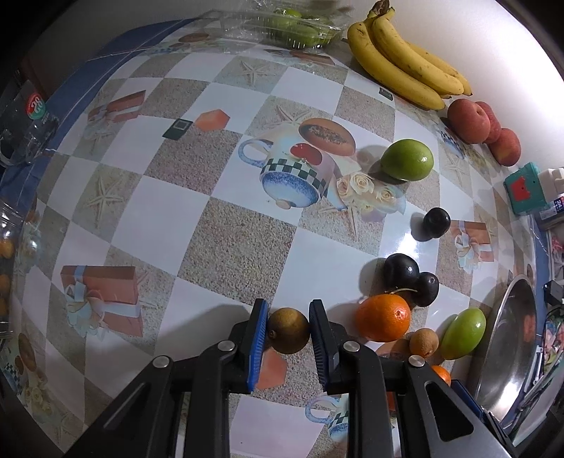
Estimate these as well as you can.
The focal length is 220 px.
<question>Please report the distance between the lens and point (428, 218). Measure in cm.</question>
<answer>About 15.7 cm</answer>
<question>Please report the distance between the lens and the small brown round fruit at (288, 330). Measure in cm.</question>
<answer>About 10.9 cm</answer>
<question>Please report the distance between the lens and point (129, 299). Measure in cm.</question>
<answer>About 12.3 cm</answer>
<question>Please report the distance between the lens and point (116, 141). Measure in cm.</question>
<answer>About 14.5 cm</answer>
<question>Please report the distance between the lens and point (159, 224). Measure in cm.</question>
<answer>About 13.8 cm</answer>
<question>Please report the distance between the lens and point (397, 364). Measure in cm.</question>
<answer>About 6.8 cm</answer>
